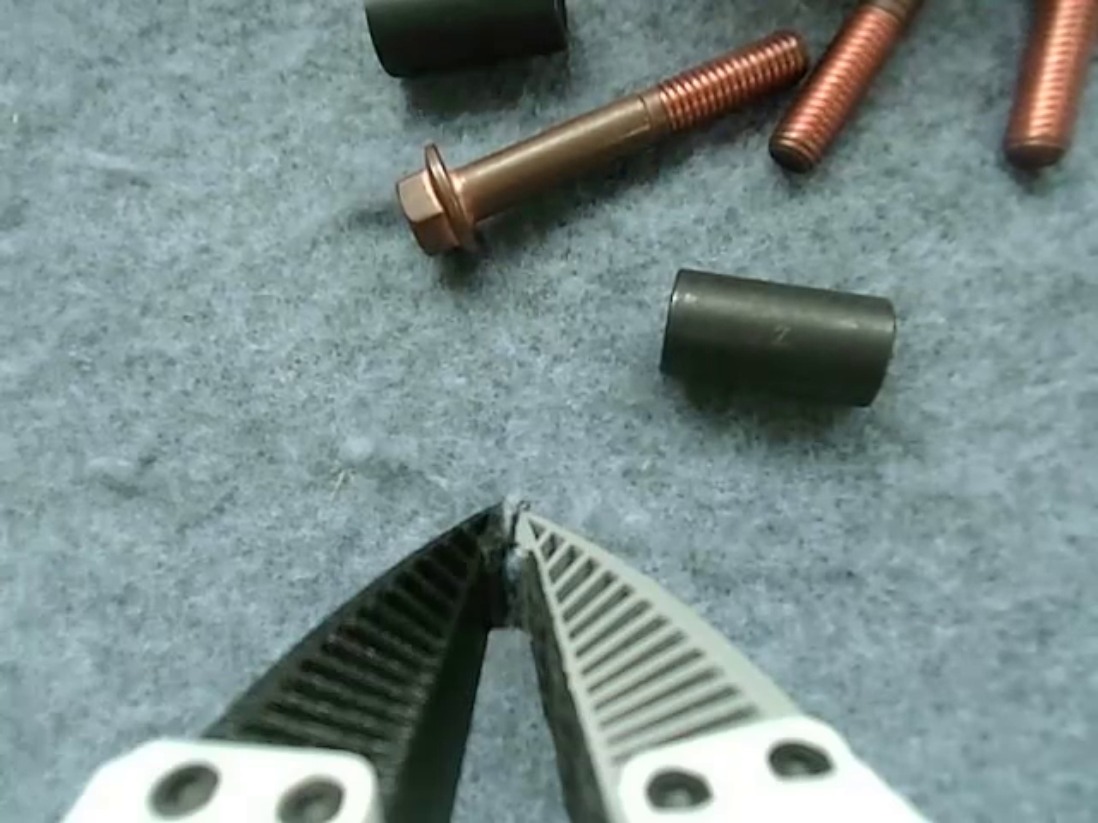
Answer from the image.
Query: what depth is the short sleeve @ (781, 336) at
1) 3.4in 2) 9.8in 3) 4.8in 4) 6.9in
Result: 3) 4.8in
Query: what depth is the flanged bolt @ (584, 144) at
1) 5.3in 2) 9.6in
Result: 1) 5.3in
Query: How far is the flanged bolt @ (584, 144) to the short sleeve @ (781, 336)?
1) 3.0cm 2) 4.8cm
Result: 2) 4.8cm
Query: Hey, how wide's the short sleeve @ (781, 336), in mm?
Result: 18mm
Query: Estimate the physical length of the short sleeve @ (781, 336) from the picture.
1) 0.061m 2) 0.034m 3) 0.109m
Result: 2) 0.034m
